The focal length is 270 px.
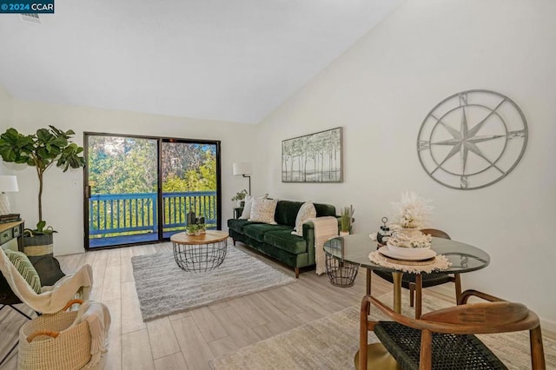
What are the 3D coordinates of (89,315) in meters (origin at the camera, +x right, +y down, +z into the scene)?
(-1.16, 0.80, 1.67)

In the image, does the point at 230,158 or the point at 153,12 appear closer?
the point at 153,12

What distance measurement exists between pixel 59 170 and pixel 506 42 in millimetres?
6128

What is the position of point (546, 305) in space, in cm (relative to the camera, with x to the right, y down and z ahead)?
(223, 100, 226)

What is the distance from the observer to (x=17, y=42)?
322 centimetres

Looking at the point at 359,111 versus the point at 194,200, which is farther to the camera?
the point at 194,200

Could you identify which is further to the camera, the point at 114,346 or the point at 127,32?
the point at 127,32

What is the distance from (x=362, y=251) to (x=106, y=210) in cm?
522

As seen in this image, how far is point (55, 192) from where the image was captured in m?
4.47

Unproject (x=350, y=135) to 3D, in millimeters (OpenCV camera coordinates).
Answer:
(1060, -718, 3975)

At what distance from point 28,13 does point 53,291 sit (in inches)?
116

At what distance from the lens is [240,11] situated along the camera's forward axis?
313 centimetres

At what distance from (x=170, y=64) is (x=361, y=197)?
334 centimetres

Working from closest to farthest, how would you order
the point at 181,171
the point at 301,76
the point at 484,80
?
the point at 484,80
the point at 301,76
the point at 181,171

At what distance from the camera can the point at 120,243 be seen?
16.9ft

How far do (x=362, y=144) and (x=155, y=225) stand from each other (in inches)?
171

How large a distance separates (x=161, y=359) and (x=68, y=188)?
396 cm

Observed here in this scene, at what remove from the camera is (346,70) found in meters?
4.01

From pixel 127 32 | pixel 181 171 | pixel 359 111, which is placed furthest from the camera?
pixel 181 171

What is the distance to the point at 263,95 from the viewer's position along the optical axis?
5.16m

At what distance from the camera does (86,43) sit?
335 cm

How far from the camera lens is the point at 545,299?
227 cm

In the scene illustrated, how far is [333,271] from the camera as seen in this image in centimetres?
346
